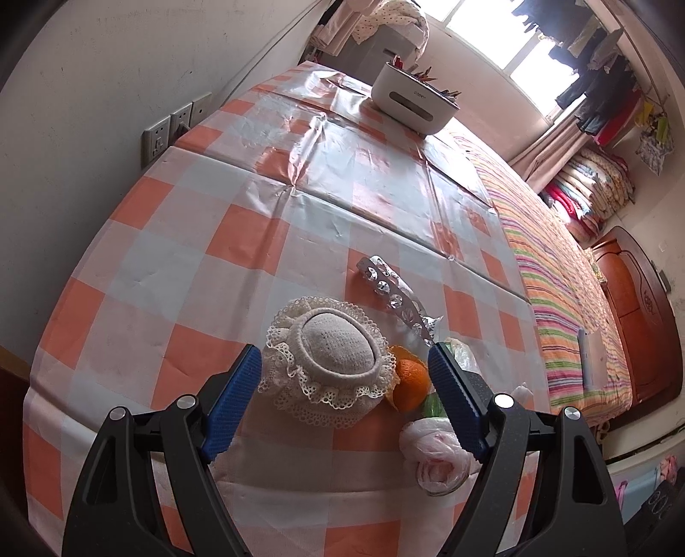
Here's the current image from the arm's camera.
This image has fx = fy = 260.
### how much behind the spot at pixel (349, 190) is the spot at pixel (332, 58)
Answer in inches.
~40.1 inches

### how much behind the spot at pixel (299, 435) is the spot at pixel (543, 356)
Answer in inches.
~7.3 inches

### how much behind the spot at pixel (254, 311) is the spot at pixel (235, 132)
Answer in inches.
~3.5 inches

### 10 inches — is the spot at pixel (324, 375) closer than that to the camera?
yes

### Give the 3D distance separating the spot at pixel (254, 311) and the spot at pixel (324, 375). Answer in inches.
~2.8 inches

